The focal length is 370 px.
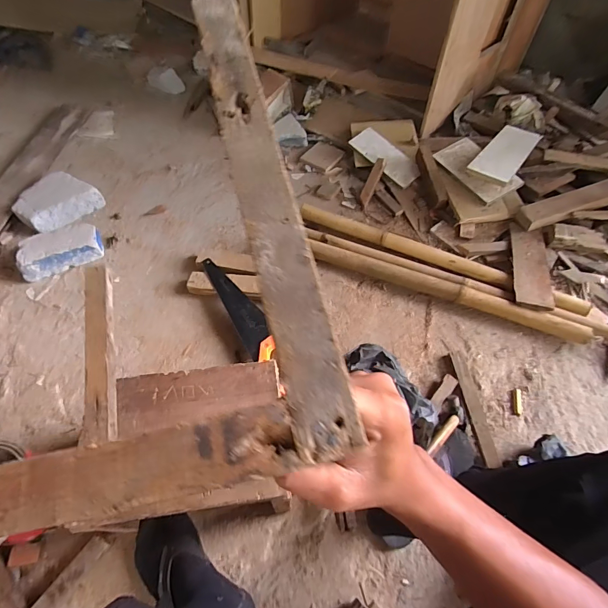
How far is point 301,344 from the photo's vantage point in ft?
0.618

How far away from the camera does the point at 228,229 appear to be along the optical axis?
1.156 m

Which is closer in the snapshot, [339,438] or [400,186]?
[339,438]

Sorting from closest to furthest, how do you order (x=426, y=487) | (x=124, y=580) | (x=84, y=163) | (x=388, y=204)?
1. (x=426, y=487)
2. (x=124, y=580)
3. (x=388, y=204)
4. (x=84, y=163)

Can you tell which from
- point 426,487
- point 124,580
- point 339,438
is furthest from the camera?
point 124,580

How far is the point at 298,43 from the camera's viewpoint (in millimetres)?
1656

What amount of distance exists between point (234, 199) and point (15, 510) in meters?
1.126

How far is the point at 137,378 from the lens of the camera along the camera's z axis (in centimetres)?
65.1

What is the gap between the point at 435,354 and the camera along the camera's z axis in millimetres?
912

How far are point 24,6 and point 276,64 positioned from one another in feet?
4.651

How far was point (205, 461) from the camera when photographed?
172mm

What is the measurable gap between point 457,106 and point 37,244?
1487 mm

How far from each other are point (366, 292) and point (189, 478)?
892 mm

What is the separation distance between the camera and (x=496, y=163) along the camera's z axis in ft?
3.495

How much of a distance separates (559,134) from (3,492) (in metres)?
1.735

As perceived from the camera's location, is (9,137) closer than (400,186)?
No

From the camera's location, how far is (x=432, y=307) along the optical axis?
39.38 inches

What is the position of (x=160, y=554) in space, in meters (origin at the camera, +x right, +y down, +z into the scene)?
(-0.252, 0.440, 0.653)

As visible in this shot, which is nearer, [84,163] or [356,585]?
[356,585]

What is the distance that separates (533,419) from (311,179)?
957mm

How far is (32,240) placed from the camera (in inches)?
41.68

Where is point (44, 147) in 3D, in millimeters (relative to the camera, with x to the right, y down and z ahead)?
(-934, -564, 1365)

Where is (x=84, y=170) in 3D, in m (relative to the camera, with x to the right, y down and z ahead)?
(-0.768, -0.468, 1.323)
